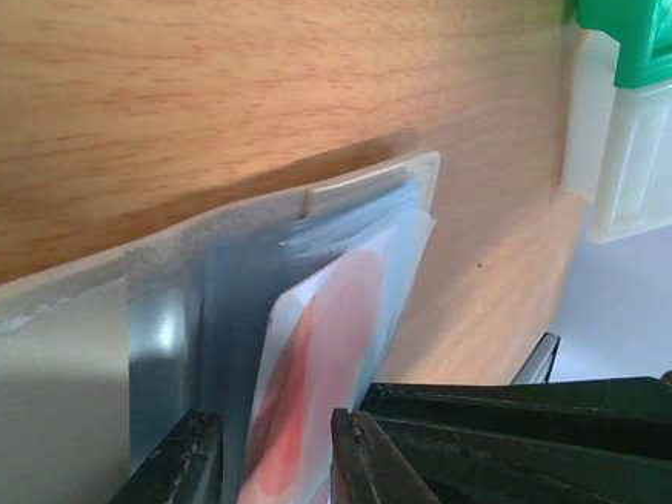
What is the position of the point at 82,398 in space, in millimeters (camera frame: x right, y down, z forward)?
(-32, 19, 74)

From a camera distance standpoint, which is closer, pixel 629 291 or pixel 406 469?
pixel 406 469

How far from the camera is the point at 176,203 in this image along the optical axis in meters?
0.09

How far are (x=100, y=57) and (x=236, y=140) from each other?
0.097 feet

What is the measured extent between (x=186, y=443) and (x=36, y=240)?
0.03 m

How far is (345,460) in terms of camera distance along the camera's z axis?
8.2 centimetres

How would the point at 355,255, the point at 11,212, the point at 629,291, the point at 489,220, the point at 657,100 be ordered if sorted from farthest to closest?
the point at 629,291, the point at 657,100, the point at 489,220, the point at 355,255, the point at 11,212

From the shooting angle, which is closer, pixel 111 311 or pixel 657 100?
pixel 111 311

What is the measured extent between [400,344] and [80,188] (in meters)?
0.14

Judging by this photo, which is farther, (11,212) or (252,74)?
(252,74)

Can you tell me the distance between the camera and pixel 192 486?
0.244ft

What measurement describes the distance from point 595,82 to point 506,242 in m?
0.09

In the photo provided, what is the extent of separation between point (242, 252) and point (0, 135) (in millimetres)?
43

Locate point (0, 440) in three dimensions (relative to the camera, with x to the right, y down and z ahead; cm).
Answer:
(-3.8, 2.2, 6.6)

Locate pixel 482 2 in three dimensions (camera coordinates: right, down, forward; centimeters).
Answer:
(4.1, -7.1, 17.2)

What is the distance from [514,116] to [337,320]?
0.15 metres

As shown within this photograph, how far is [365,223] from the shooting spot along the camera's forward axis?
0.398 ft

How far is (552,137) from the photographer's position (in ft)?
1.03

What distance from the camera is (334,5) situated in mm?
107

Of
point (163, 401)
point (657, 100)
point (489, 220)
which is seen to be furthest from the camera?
point (657, 100)

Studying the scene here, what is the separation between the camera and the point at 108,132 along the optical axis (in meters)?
0.07

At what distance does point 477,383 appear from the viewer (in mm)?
333

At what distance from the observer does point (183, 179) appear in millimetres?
86
